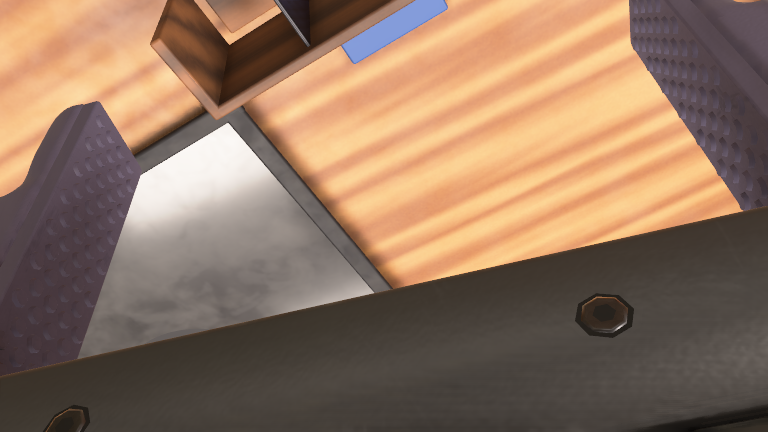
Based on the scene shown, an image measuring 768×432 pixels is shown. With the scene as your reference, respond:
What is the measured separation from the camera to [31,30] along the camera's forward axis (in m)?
0.546

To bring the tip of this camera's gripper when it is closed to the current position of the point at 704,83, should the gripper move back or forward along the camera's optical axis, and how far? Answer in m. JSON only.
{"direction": "back", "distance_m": 0.039}

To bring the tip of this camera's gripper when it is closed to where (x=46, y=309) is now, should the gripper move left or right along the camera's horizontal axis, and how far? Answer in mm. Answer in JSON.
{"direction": "left", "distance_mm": 51}

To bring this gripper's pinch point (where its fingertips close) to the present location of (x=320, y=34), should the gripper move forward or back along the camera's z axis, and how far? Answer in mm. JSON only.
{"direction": "forward", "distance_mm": 283}

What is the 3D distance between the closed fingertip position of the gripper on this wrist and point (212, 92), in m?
0.314

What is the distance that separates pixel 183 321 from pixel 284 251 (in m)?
0.142

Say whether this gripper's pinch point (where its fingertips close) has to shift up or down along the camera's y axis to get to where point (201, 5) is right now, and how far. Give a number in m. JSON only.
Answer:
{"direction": "up", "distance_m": 0.133}

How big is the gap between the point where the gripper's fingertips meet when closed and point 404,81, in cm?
46.2

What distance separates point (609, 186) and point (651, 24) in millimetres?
590

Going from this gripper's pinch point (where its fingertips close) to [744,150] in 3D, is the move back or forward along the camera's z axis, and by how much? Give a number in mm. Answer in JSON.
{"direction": "back", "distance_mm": 50}

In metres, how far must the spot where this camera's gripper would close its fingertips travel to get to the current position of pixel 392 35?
0.438

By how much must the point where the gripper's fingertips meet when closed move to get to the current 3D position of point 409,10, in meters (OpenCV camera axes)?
(0.025, -0.133, 0.411)

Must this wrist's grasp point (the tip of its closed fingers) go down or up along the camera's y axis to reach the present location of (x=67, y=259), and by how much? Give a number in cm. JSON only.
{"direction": "down", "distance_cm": 3.8}

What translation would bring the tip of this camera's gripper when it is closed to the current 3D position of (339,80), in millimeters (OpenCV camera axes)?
(-33, -84, 447)

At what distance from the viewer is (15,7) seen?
534 millimetres

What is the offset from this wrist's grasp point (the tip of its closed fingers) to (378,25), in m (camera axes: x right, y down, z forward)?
(0.000, -0.122, 0.416)

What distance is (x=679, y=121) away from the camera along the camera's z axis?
65.6 cm

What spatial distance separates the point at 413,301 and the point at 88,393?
33mm

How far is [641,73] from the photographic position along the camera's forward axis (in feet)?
2.038

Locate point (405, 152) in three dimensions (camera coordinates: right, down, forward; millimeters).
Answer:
(20, -58, 647)
